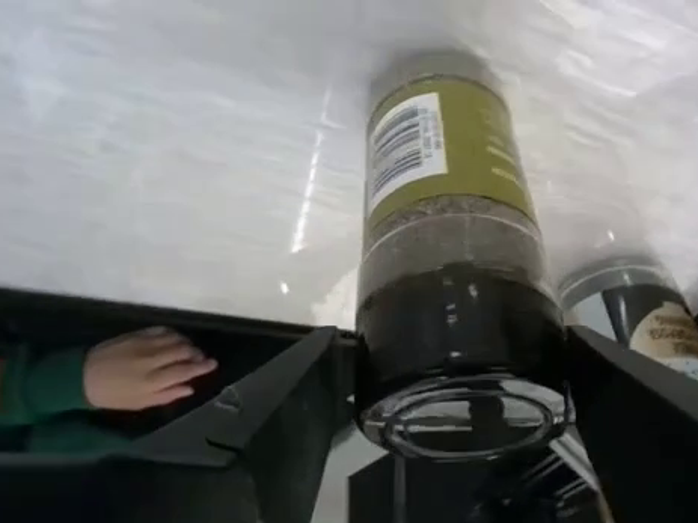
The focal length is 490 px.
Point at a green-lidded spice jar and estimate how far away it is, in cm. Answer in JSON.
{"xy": [460, 389], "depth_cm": 8.8}
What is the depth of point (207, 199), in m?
0.19
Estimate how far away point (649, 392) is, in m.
0.07
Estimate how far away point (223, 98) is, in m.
0.15
